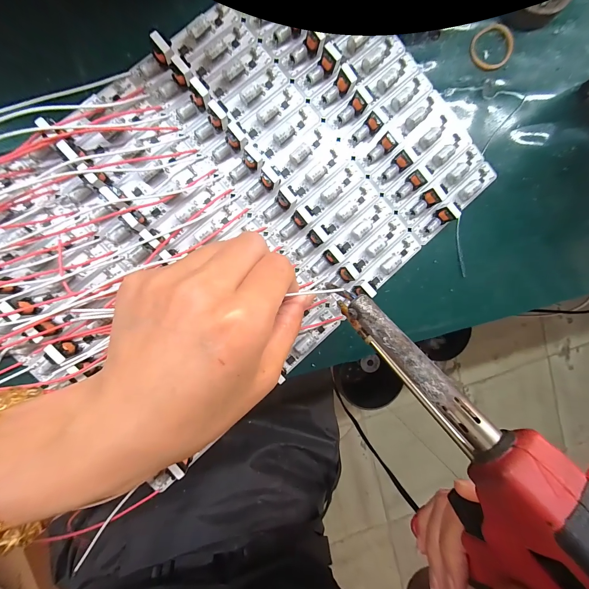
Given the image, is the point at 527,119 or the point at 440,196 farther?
the point at 527,119

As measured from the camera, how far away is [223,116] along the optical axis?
0.16 meters

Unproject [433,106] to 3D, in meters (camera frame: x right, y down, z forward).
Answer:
(0.094, -0.127, 0.189)

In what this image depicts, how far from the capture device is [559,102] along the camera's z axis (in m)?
0.21

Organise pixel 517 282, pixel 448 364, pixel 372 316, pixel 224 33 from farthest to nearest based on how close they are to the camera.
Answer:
pixel 448 364 > pixel 517 282 > pixel 224 33 > pixel 372 316

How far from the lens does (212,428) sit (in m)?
0.11

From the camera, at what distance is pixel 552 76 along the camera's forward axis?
0.21 metres

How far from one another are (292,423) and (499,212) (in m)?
0.32

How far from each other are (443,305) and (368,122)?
13.2cm

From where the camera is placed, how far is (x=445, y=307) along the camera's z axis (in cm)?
19.7

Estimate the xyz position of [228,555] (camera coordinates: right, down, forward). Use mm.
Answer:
(-58, 231, 248)

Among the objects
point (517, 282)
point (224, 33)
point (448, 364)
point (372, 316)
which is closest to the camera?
point (372, 316)

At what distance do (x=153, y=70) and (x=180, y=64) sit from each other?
0.066 feet

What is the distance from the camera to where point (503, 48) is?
20.0 centimetres

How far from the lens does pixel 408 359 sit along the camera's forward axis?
132 mm

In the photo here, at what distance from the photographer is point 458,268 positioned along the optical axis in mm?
196

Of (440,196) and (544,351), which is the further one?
(544,351)

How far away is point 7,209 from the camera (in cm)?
14.9

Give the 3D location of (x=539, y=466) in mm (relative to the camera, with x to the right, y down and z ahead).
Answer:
(90, 63, 102)

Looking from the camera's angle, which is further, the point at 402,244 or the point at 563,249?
the point at 563,249

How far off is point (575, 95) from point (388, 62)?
0.15m

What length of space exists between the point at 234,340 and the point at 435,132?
185 mm

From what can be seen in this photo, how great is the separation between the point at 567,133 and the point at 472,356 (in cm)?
102.9
